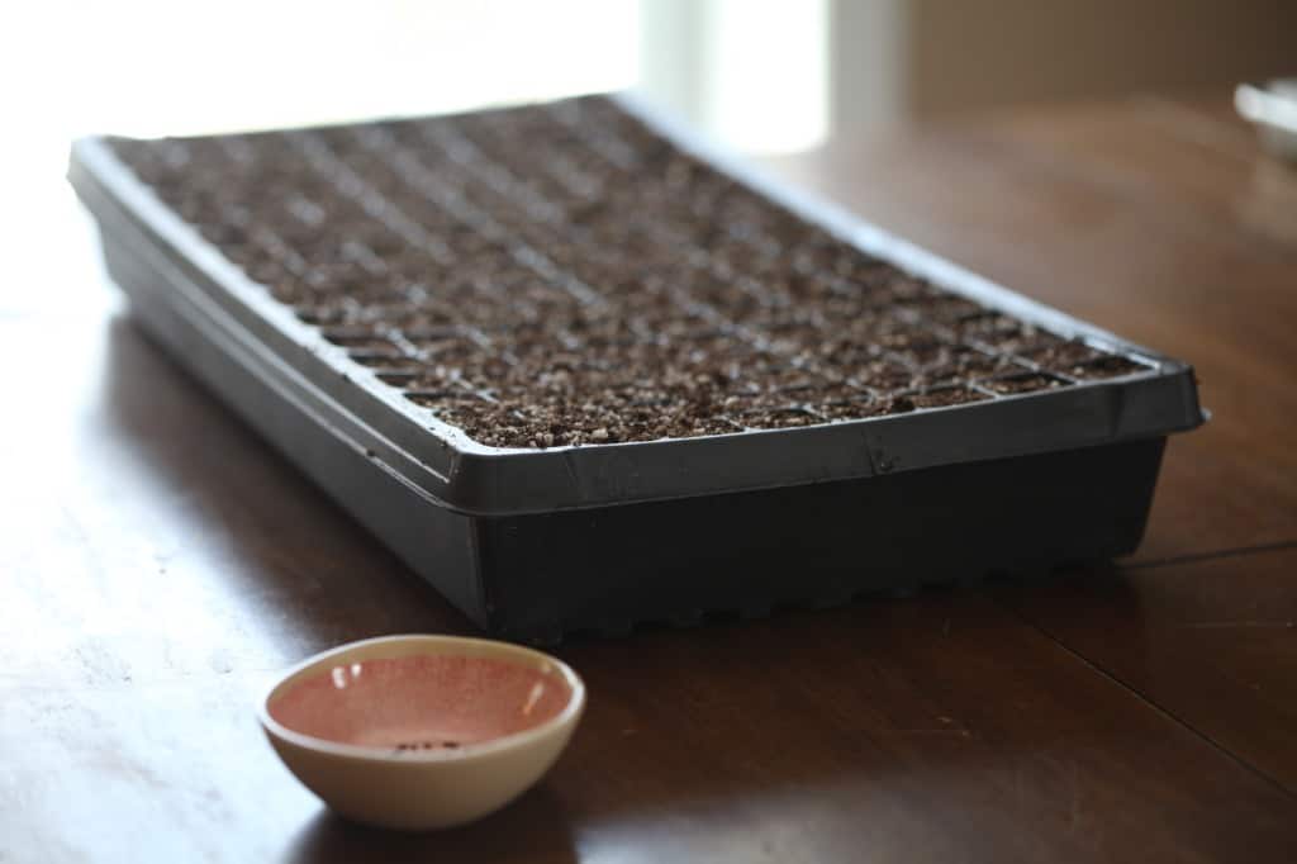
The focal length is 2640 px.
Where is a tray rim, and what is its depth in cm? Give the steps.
Pixel: (660, 460)
Endpoints: (93, 210), (1189, 428)
Size in pixels = sqrt((1189 - 93)^2 + (428 - 210)^2) = 1117 px
Actual size ≈ 42.2 cm
Depth = focal length * actual size / size in pixels = 2640 * 42.2 / 1117 = 99.7 cm
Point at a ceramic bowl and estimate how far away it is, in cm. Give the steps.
Pixel: (423, 726)
Endpoints: (267, 735), (579, 716)
Size in pixels = sqrt((579 - 267)^2 + (735 - 716)^2) = 313 px
Actual size ≈ 10.3 cm
Depth = focal length * actual size / size in pixels = 2640 * 10.3 / 313 = 86.9 cm
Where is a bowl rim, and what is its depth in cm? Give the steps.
Pixel: (438, 753)
Endpoints: (257, 708), (584, 696)
Size in pixels = sqrt((584 - 257)^2 + (708 - 696)^2) = 327 px
Actual size ≈ 10.3 cm
Depth = focal length * actual size / size in pixels = 2640 * 10.3 / 327 = 83.2 cm
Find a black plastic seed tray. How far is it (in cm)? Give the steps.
Pixel: (623, 362)
Endpoints: (109, 246), (1151, 487)
Size in pixels = sqrt((1151 - 109)^2 + (487 - 246)^2) = 1070 px
Actual size ≈ 45.2 cm
Depth = focal length * actual size / size in pixels = 2640 * 45.2 / 1070 = 111.5 cm
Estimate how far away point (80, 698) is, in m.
0.948
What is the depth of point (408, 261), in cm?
131.2
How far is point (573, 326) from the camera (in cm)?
120.8
